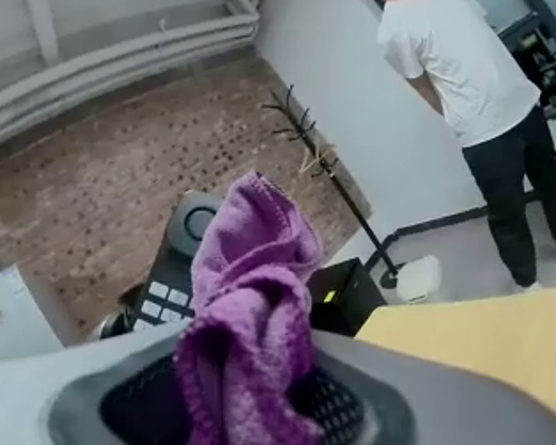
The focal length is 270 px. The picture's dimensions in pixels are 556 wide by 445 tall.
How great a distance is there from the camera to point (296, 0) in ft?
6.27

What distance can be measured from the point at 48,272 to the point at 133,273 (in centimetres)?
56.3

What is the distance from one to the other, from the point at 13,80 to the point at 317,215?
9.023 feet

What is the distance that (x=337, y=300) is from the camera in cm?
144.5

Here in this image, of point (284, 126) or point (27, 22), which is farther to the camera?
point (284, 126)

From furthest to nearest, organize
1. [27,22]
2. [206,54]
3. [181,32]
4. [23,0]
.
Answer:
[206,54]
[181,32]
[27,22]
[23,0]

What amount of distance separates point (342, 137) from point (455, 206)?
47.08 inches

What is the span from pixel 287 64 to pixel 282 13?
1.647 feet

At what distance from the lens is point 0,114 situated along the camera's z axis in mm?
1054

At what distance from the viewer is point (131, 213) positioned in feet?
5.43

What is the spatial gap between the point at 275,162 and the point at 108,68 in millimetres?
1539

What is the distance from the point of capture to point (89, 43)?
1488 millimetres

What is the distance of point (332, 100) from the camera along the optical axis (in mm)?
2343

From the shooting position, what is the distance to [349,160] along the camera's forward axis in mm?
2620

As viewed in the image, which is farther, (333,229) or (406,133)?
(333,229)

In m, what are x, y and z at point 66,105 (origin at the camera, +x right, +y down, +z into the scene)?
(-1.537, -0.847, 1.465)

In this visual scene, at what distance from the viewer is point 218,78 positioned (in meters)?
2.22

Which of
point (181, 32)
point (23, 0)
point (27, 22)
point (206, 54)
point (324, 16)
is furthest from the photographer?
point (206, 54)

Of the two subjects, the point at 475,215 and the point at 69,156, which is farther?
the point at 475,215

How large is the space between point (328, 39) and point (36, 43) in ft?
7.53

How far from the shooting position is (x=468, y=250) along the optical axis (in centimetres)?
182.5

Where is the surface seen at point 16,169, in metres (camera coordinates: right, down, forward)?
(-1.775, -0.332, 1.282)

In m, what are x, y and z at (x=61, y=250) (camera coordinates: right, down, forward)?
(-1.380, 0.214, 1.379)
